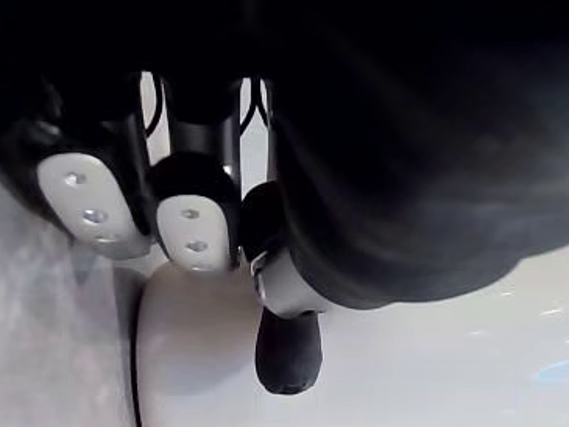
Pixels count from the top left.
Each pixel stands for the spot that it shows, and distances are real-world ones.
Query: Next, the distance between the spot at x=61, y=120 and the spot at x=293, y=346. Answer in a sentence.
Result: The spot at x=61, y=120 and the spot at x=293, y=346 sit about 0.068 metres from each other.
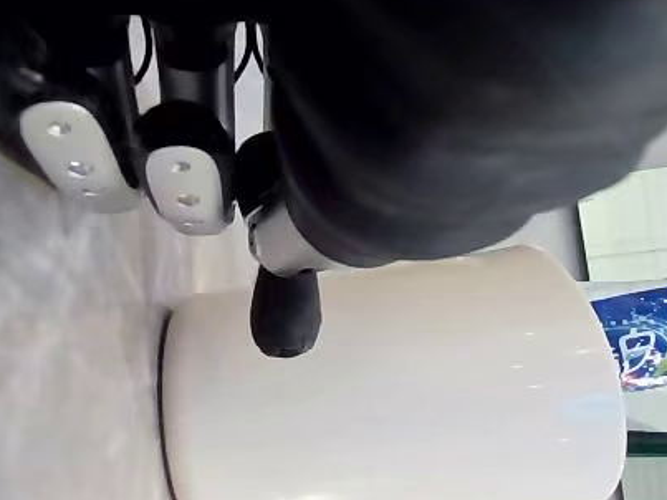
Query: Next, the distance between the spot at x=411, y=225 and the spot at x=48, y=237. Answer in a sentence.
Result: The spot at x=411, y=225 and the spot at x=48, y=237 sit about 0.074 metres from each other.
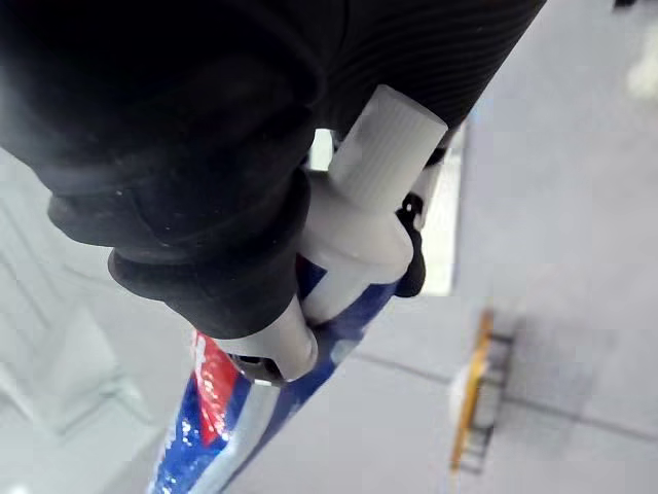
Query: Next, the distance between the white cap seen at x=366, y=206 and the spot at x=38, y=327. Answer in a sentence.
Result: The white cap seen at x=366, y=206 and the spot at x=38, y=327 sit about 1.581 metres from each other.
